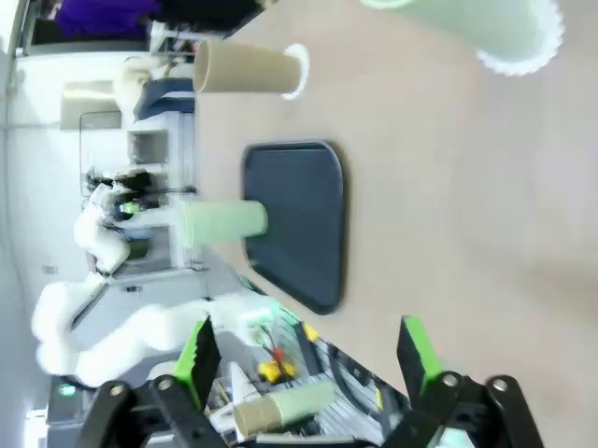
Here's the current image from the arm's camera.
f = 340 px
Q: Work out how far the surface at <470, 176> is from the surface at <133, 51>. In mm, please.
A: 4368mm.
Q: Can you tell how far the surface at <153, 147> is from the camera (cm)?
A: 376.4cm.
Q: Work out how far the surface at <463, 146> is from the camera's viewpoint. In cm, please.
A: 29.4cm.
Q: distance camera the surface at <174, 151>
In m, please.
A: 3.914m.
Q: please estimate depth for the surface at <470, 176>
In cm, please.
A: 29.3cm.
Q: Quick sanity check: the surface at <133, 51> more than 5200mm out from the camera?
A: No.
